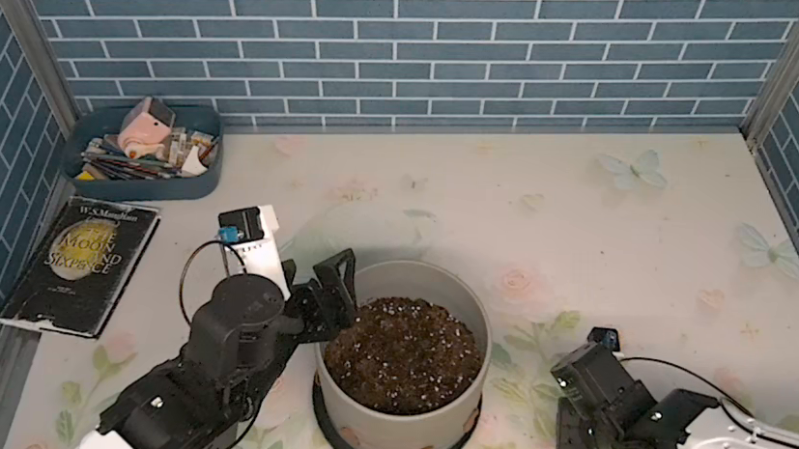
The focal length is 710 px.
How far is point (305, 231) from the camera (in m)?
1.100
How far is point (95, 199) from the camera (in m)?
1.113
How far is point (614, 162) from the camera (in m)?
1.197
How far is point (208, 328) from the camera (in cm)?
52.8
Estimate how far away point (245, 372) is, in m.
0.563
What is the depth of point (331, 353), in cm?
85.6
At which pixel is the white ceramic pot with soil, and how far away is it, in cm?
(408, 383), 82.7 cm
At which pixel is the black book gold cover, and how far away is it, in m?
(81, 265), 1.035 m
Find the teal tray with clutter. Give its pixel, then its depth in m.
(147, 147), 1.130 m
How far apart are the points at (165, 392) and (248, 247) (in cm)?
14.3
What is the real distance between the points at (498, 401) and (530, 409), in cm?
4.3
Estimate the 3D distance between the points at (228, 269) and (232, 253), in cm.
1.5
